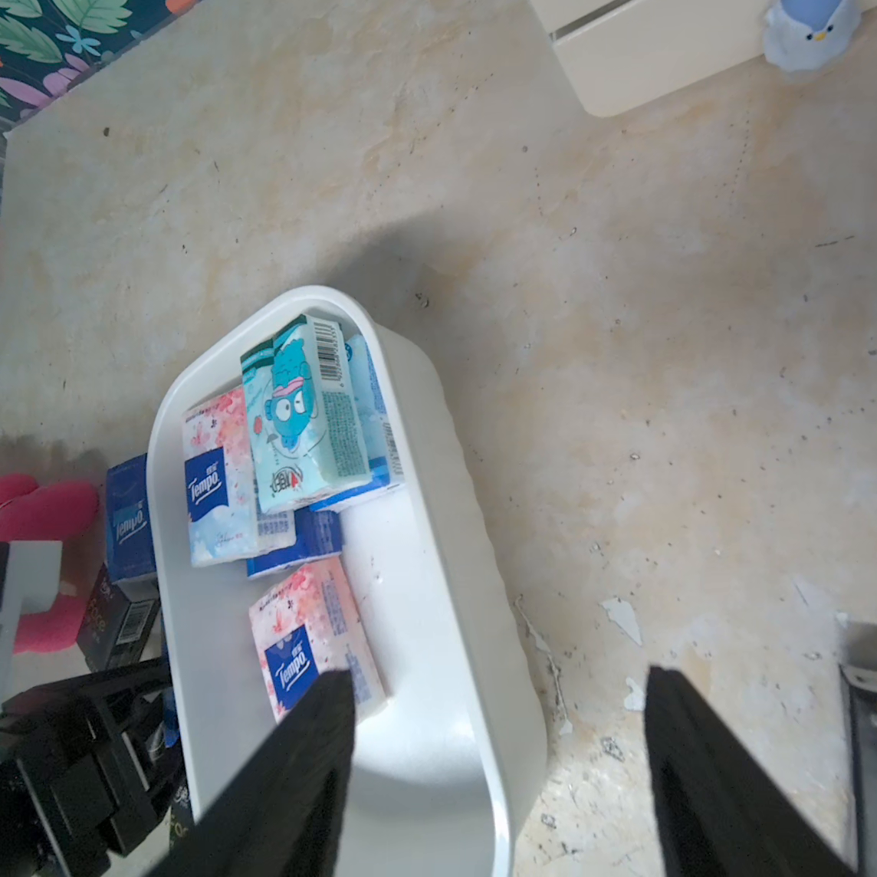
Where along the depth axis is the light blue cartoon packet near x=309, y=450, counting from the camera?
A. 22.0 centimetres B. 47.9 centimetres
A. 22.0 centimetres
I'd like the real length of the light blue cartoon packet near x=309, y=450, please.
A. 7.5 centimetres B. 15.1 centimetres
A. 7.5 centimetres
